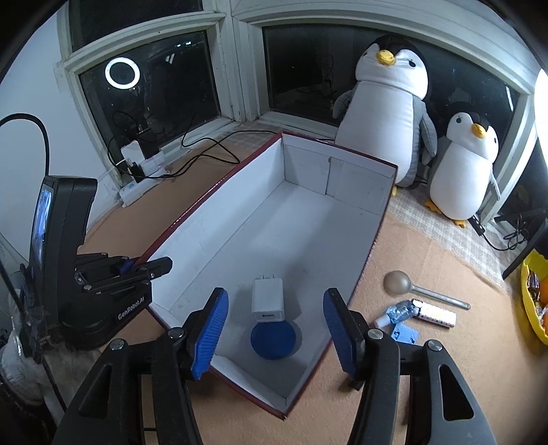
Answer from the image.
**Calculate the distance from the white charger cube at pixel (267, 300) to the surface at (274, 309). Reply in plain English.**
The real-world distance between the white charger cube at pixel (267, 300) and the surface at (274, 309) is approximately 15 millimetres.

**What's the depth to the white charger cube at pixel (267, 300)? Reply in plain English.**
The camera is separated from the white charger cube at pixel (267, 300) by 226 millimetres.

**How far away does the surface at (274, 309) sit from the point where this was shot? Reply in plain English.**
The camera is separated from the surface at (274, 309) by 217 millimetres.

**The surface at (140, 359) — depth? Reply in plain English.**
The distance between the camera and the surface at (140, 359) comes out to 62 millimetres.

